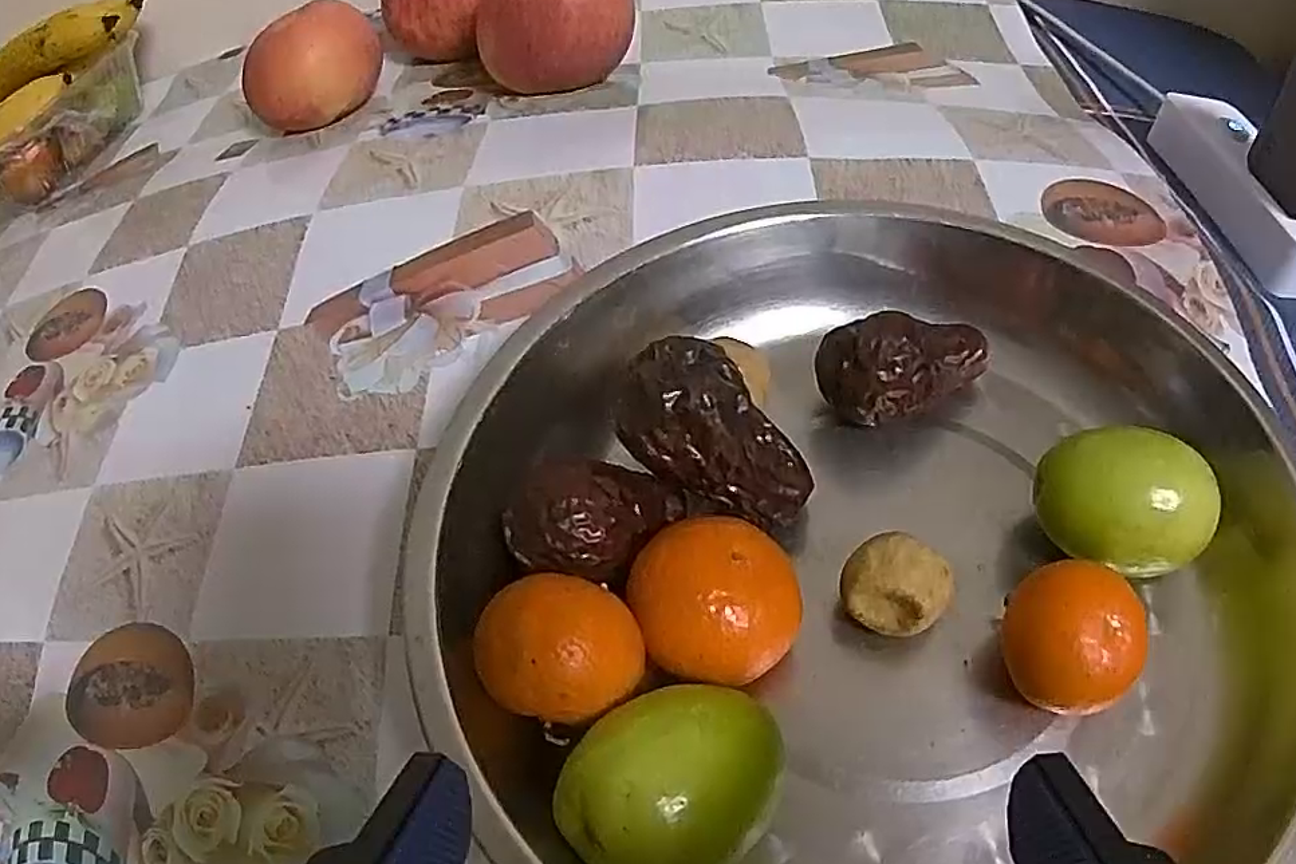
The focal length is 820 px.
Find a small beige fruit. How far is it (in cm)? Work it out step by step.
Pixel: (897, 582)
Endpoints: (848, 556), (941, 618)
Size in the image = √((941 − 848)² + (618 − 556)²) = 112 px
True size ≈ 2.6 cm
Distance = focal length × true size ÷ size in the image = 820 × 2.6 ÷ 112 = 19.0 cm
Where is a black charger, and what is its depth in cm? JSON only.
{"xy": [1292, 190], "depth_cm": 25.3}
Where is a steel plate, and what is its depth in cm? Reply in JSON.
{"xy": [1205, 832], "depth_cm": 16.2}
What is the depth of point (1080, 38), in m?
0.372
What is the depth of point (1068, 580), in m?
0.175
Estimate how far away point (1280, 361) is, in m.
0.246
